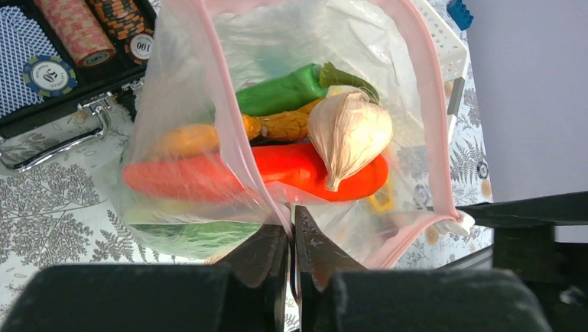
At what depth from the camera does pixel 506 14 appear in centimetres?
69.8

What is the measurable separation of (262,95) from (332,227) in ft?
0.280

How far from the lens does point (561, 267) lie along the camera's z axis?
223 millimetres

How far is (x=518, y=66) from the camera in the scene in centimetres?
69.1

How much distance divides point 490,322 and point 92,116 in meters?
0.394

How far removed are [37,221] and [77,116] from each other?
110mm

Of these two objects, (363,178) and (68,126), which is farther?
(68,126)

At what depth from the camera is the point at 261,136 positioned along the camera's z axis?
0.188 meters

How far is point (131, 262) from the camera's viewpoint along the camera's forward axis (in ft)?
1.142

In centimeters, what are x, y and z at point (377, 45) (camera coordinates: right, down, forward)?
(4.6, -6.6, 17.9)

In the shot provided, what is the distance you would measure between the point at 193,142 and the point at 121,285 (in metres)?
0.127

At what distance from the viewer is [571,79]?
24.45 inches

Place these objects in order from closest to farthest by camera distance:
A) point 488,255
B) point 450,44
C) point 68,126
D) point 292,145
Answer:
point 292,145 → point 68,126 → point 450,44 → point 488,255

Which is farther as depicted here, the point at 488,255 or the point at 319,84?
the point at 488,255

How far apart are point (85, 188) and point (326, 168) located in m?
0.282

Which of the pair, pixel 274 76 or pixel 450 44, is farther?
pixel 450 44

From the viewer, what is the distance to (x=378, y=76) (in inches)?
7.38

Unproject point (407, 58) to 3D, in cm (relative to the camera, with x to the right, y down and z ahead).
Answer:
(6.1, -5.8, 17.6)

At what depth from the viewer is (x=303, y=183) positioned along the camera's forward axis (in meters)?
0.170

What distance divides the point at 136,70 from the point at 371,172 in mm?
274

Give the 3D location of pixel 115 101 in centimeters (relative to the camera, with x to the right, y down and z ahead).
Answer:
(-19.3, -7.0, 35.5)

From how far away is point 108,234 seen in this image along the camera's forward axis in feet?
1.112

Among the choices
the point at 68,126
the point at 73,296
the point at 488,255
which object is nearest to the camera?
the point at 73,296
